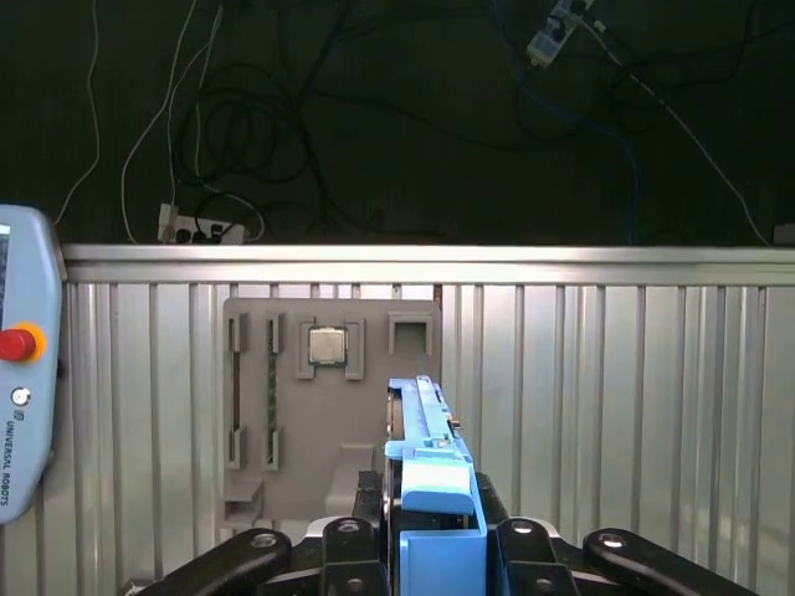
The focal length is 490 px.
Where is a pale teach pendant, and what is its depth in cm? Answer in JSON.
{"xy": [26, 374], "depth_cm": 44.6}
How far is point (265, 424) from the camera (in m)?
0.464
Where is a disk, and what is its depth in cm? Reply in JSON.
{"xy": [427, 465], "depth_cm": 12.9}
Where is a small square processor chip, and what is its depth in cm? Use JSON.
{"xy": [326, 345], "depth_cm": 46.0}
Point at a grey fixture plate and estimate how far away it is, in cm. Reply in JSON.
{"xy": [250, 409], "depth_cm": 47.3}
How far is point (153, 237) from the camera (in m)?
1.316
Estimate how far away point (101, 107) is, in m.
1.308
